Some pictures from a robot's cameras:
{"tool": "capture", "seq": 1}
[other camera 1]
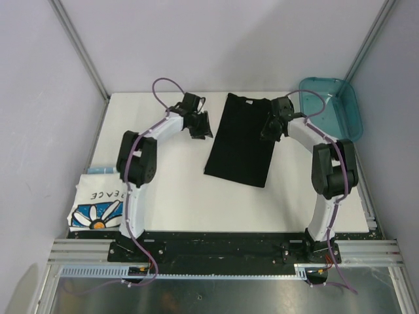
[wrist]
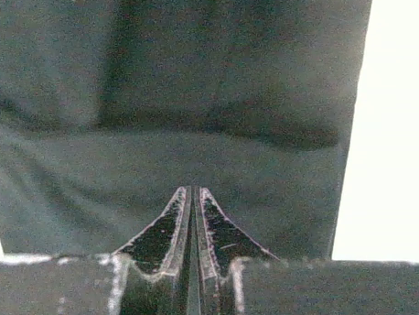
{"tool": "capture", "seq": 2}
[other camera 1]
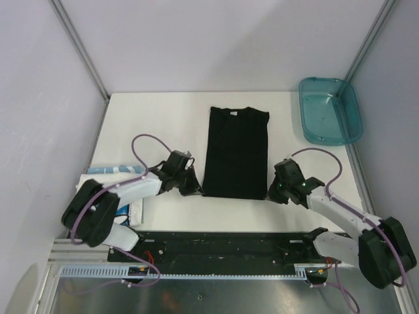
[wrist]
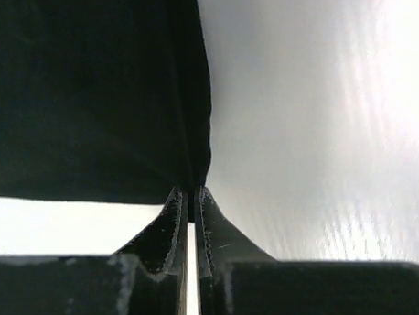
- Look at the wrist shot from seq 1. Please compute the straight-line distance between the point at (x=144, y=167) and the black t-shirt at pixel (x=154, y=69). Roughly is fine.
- Approximately 6 cm.
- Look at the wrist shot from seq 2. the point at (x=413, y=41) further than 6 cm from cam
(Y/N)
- Y
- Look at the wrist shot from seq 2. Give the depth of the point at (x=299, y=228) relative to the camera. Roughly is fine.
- That's 18 cm.
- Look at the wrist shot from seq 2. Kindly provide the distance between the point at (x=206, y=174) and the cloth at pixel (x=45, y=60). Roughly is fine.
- ~10 cm
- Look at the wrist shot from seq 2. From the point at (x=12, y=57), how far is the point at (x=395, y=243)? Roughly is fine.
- Approximately 21 cm.
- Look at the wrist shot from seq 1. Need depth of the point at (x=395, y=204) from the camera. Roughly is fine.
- Roughly 20 cm.
